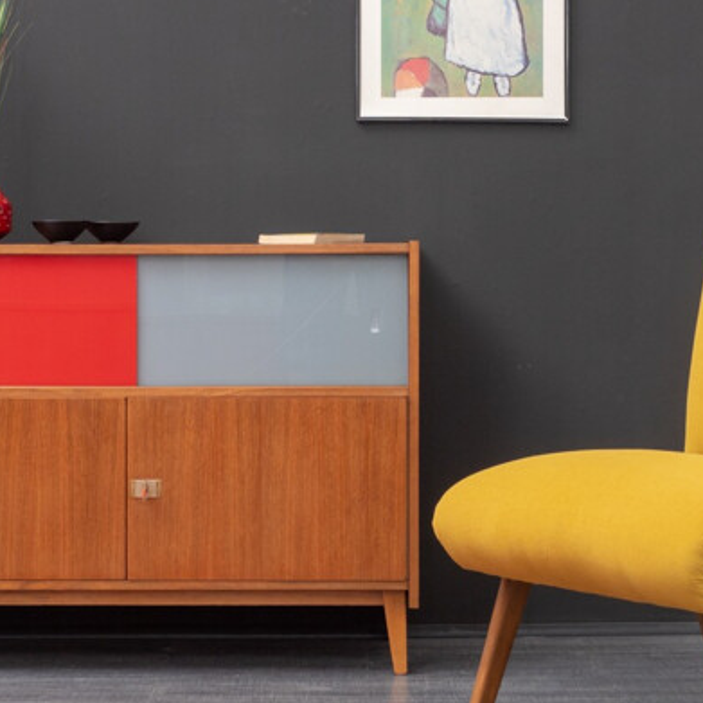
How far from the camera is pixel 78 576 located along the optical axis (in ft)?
12.2

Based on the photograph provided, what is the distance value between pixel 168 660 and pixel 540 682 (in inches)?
32.4

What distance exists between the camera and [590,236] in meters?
4.13

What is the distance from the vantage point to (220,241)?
414 cm

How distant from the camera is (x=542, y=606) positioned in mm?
4164

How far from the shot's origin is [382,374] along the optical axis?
12.3 ft

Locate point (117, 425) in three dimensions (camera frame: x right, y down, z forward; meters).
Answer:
(-0.49, 0.16, 3.73)

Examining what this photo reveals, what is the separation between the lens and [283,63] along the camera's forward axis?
4.12 metres

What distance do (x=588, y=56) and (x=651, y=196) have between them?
1.17ft

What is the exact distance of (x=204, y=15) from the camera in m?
4.11

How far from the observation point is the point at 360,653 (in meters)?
3.93

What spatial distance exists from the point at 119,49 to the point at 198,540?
1.19m

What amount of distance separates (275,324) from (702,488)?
4.37 feet

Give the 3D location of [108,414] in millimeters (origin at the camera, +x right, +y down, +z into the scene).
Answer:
(-512, 133, 3729)

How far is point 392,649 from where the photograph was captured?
12.3ft

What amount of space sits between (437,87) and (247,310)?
2.46ft

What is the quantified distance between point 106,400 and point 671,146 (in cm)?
144

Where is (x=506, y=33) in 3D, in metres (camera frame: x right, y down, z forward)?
(0.36, -0.73, 4.09)
